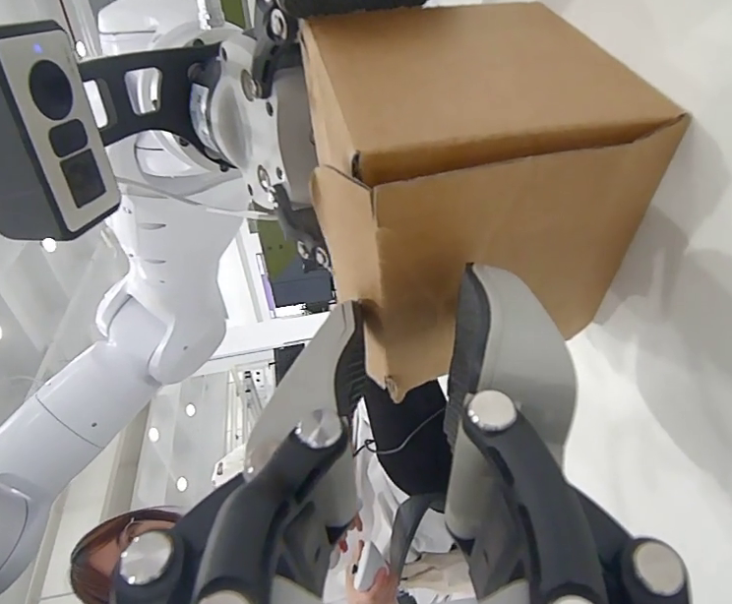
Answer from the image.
Behind the spot at pixel 501,600, at a greater camera distance, sits the carton at 482,130, by 3.8 cm.
Along the camera's viewing axis, the spot at pixel 115,473 is 451.4 cm out.
The range from the camera to the spot at pixel 498,150 is 9.9 cm.
